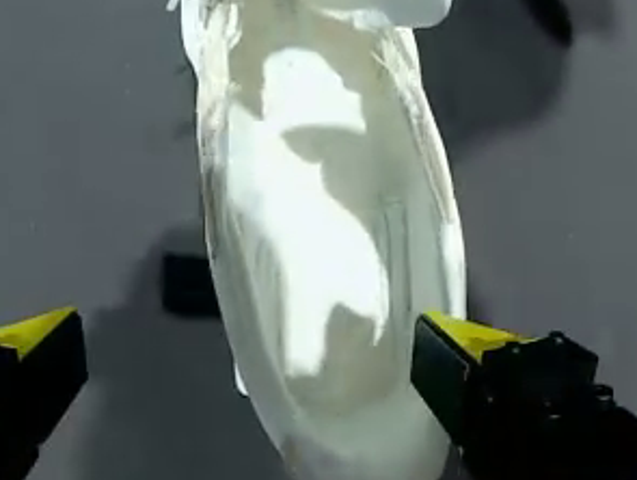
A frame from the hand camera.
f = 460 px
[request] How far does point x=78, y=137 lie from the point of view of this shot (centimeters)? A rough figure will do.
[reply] 21 cm or so.
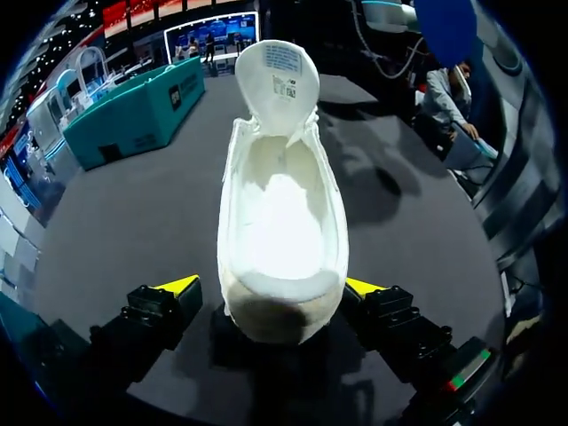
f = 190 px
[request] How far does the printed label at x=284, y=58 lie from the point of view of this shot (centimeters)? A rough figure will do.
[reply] 10 cm or so.
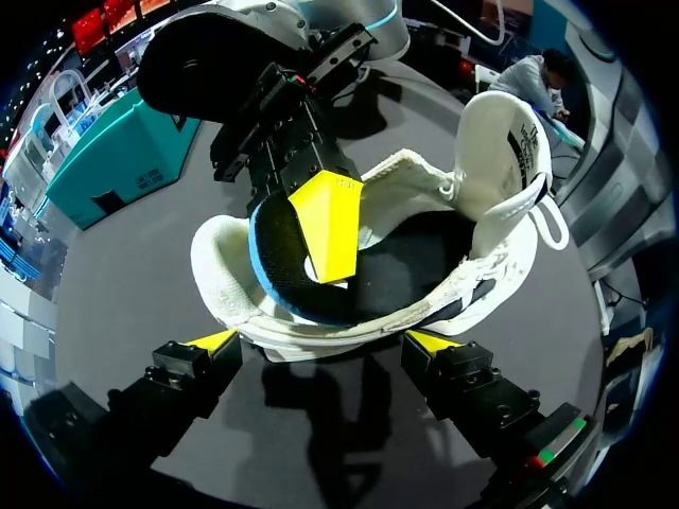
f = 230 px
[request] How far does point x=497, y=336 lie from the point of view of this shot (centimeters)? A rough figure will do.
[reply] 16 cm or so.
